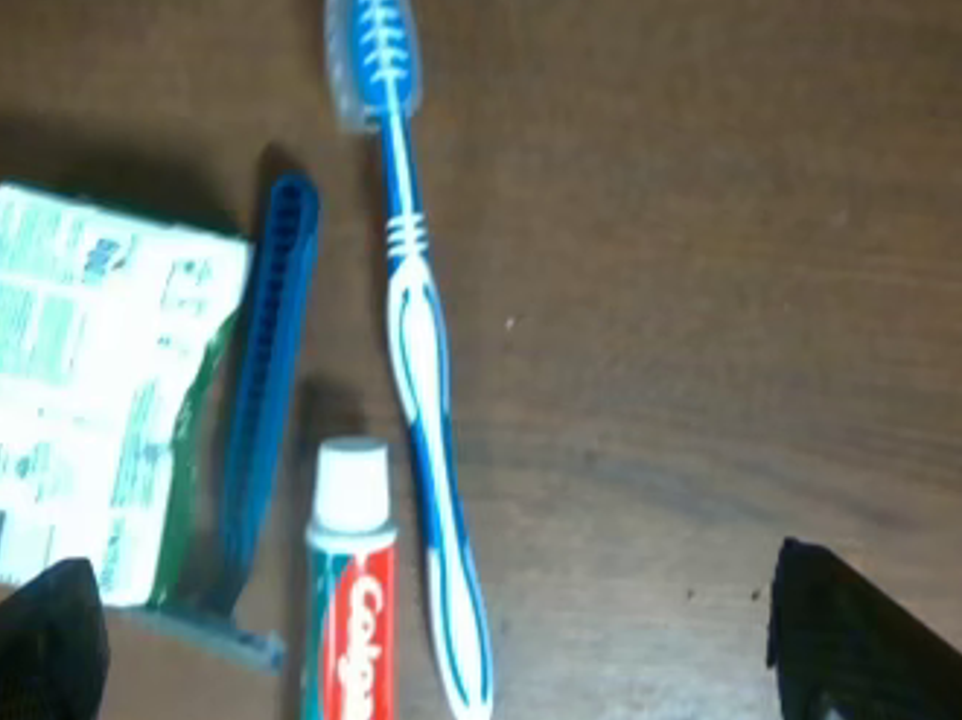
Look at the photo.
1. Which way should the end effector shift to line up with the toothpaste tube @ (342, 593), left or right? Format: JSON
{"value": "left"}
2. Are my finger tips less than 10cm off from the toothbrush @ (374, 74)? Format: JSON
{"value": false}
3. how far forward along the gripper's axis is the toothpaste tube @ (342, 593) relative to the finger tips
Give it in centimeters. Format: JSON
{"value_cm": 9.3}
